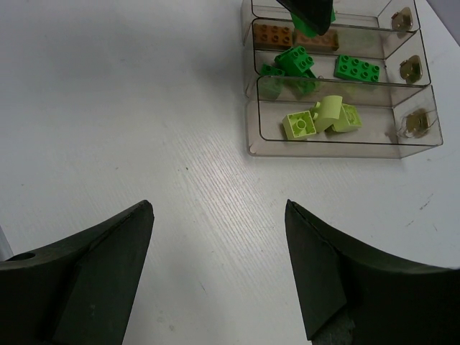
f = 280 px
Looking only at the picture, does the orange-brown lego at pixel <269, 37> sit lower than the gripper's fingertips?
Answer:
No.
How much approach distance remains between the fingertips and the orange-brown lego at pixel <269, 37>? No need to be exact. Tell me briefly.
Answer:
32 cm along the approach axis.
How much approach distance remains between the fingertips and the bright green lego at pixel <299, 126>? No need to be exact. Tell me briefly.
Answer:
20 cm along the approach axis.
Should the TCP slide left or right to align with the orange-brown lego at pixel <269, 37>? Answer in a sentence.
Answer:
That's right.
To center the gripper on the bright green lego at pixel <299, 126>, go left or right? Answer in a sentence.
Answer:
It's right for the bright green lego at pixel <299, 126>.
